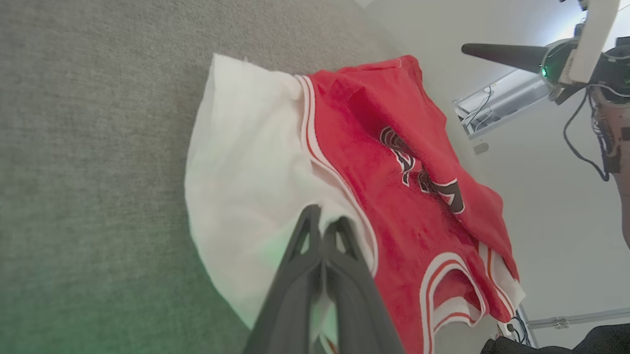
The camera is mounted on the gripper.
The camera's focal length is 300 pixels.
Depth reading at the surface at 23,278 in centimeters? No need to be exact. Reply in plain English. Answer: Seen from the camera, the surface at 23,278 lies at a depth of 8 centimetres.
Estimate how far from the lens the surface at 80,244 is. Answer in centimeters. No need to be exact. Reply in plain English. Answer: The surface at 80,244 lies at roughly 9 centimetres from the camera.
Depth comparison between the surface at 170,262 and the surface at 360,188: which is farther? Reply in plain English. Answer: Of the surface at 170,262 and the surface at 360,188, the camera is farther from the surface at 360,188.
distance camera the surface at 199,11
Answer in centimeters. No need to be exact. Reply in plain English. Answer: The distance from the camera to the surface at 199,11 comes out to 16 centimetres.
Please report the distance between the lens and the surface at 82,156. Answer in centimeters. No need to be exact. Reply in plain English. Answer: The surface at 82,156 is at a depth of 10 centimetres.
